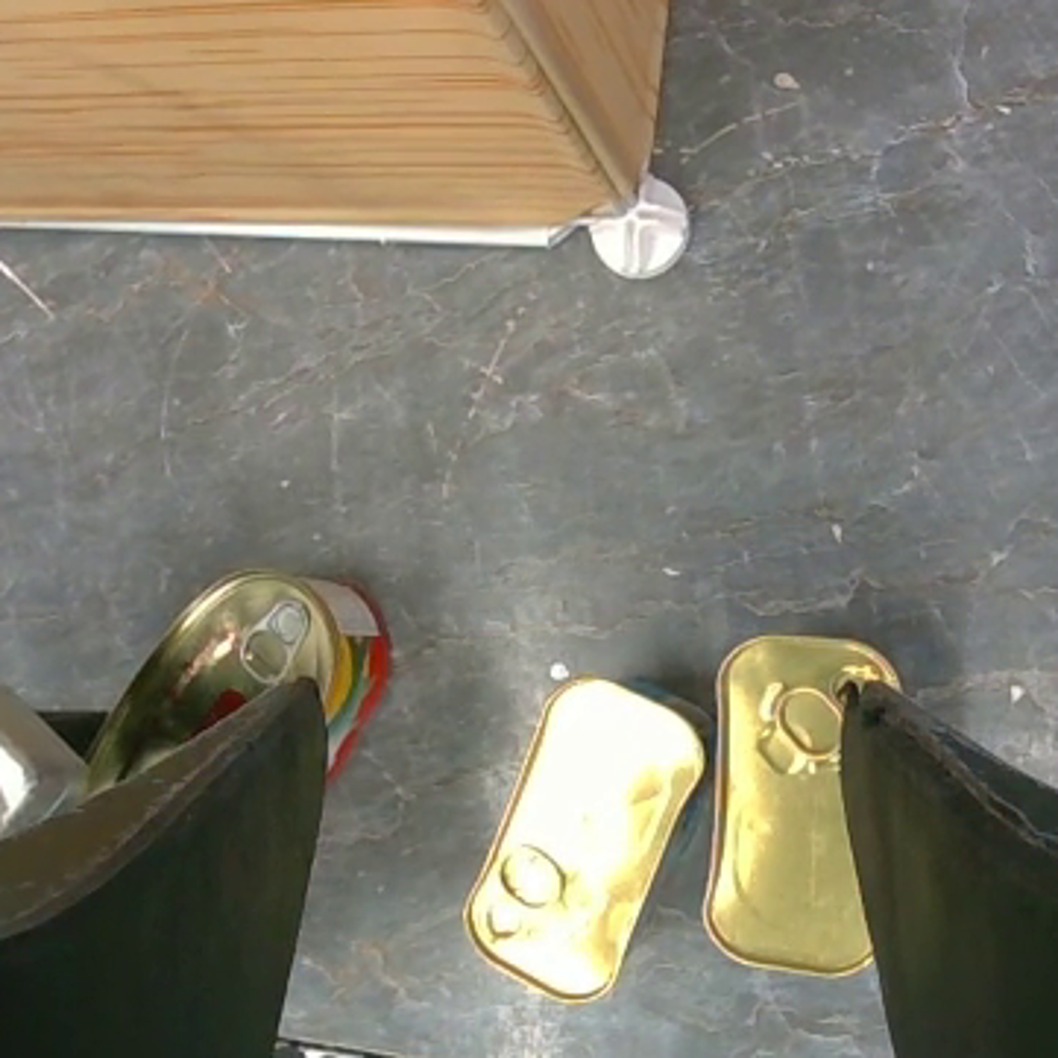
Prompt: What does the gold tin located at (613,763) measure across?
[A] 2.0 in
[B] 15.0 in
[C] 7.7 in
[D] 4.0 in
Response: A

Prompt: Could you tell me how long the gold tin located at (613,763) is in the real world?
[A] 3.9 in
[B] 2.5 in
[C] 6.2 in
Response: A

